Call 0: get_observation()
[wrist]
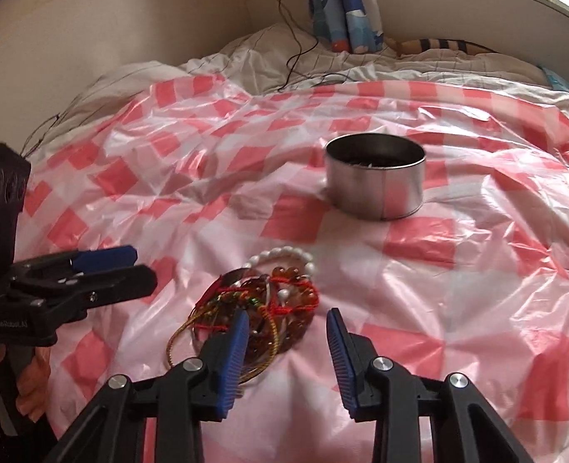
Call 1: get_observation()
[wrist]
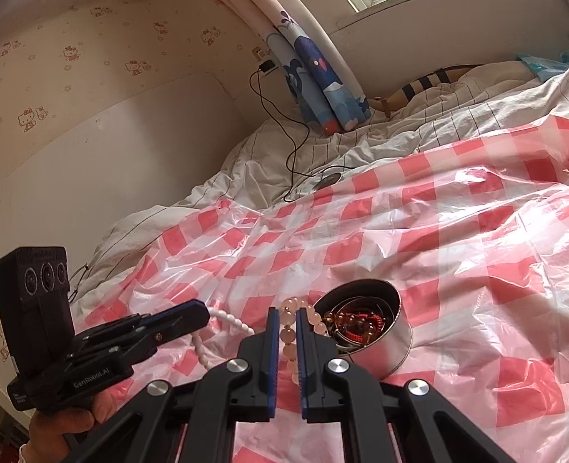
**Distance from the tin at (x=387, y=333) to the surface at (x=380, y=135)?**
0.694m

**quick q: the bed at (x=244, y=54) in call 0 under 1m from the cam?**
Yes

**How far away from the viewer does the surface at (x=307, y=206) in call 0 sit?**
0.241m

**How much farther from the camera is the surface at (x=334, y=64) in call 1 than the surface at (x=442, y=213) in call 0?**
0.562m

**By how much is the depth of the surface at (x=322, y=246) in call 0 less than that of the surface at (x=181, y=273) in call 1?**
0.284m

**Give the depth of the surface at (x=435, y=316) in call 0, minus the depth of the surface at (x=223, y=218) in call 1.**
-0.512m

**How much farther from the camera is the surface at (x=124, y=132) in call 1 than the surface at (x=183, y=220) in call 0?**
0.494m

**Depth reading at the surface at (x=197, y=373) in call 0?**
0.068m

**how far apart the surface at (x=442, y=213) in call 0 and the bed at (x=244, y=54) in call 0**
0.740m

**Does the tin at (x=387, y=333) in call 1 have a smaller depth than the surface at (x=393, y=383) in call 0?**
No

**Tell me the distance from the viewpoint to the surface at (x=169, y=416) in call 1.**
0.054m

